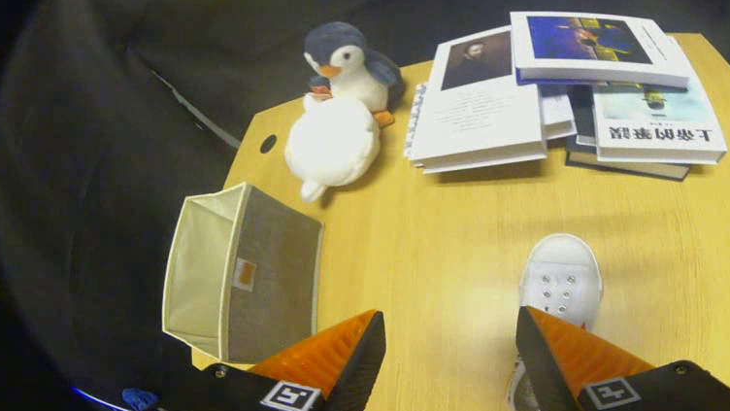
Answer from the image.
1. Next: pixel 196,220 or pixel 236,187, which is closer to the camera?
pixel 236,187
2. What's the distance between pixel 392,245 and the storage box at 240,276?
0.215 meters
3. I'd like the distance from the camera to the storage box at 240,276.
0.362 meters
4. For this image, is the camera closer to pixel 250,277 or not, when compared with pixel 392,245? (Y/N)
Y
5. If I'm looking through this camera, how far away is pixel 404,95?
0.582 meters
6. In the actual world, pixel 196,220 is how far from pixel 669,161?
0.692 meters
7. Need depth of pixel 255,137 from the camera.
0.876 meters
8. Camera distance of pixel 669,161?
0.228 meters
